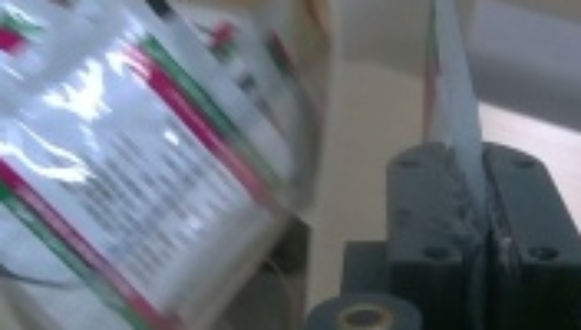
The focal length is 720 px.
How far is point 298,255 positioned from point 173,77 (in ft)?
0.27

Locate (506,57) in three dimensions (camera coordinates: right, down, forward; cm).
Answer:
(64.3, -31.9, 206.1)

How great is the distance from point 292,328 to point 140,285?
98 mm

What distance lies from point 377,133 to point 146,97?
0.299ft

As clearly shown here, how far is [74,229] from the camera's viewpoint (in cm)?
17.8

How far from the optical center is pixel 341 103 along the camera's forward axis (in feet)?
0.71

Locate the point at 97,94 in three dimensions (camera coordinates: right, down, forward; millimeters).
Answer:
(-49, -18, 193)

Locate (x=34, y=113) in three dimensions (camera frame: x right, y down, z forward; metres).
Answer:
(-0.062, -0.013, 0.186)

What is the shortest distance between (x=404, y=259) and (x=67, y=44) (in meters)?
0.15

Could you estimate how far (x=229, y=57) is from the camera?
8.48 inches

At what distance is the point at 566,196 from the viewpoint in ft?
1.43

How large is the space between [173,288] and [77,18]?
83 millimetres

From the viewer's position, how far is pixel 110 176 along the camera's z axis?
0.608 feet

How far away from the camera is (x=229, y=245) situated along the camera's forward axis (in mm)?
209

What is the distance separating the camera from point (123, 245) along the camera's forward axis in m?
0.18

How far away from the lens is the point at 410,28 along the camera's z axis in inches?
9.90

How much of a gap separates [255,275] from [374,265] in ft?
0.62

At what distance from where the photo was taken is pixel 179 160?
0.20m
